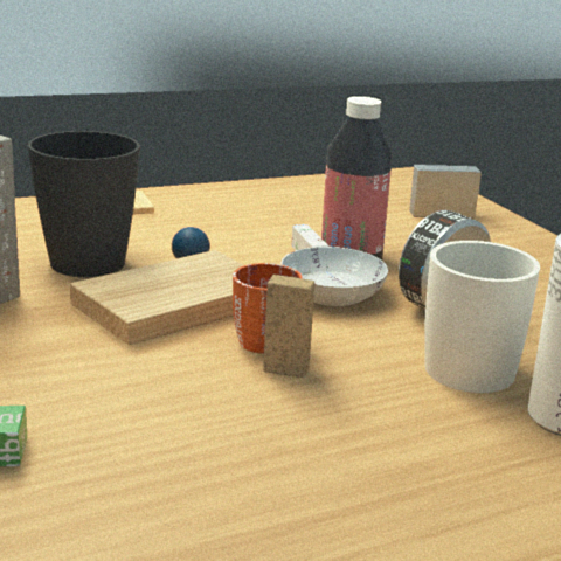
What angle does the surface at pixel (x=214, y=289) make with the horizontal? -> 0 degrees
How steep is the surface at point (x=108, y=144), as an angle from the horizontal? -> 87 degrees
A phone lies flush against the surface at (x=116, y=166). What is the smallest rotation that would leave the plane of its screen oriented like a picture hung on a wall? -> 3 degrees
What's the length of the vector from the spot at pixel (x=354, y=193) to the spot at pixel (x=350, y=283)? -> 8.3 centimetres
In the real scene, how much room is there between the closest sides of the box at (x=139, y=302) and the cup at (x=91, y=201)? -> 3.5 centimetres
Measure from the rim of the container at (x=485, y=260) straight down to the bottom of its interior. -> 8.6 centimetres
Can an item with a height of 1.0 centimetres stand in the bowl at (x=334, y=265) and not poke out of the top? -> Yes
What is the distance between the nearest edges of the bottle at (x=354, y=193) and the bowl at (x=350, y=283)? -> 1.3 centimetres
